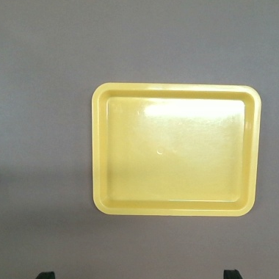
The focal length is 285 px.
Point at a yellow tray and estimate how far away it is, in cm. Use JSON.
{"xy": [175, 149], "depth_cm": 59.5}
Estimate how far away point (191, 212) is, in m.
0.59
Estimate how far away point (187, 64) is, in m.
0.57
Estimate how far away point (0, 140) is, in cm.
59.2
